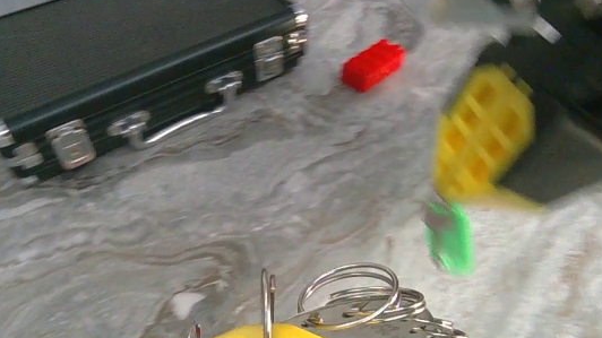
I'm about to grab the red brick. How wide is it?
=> 3.6 cm
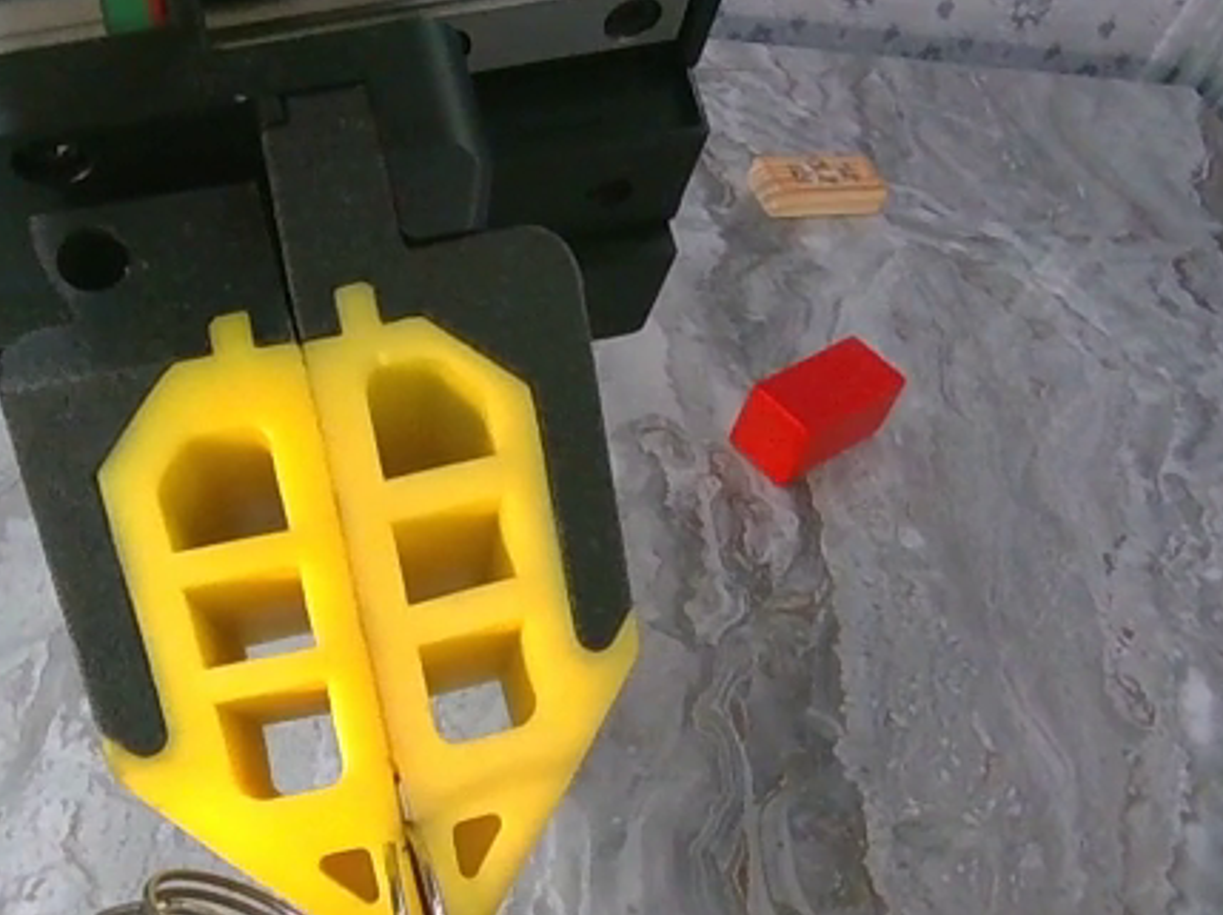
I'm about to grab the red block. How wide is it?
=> 3.8 cm
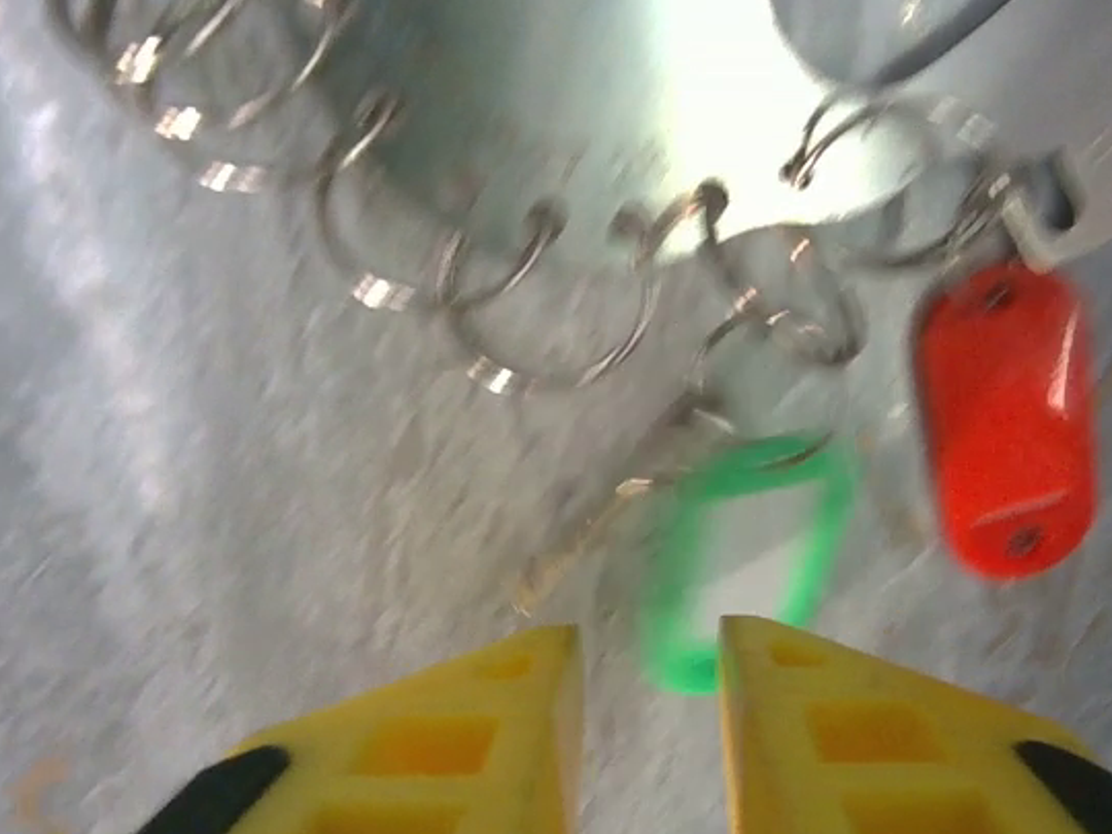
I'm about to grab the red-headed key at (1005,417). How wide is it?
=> 2.3 cm
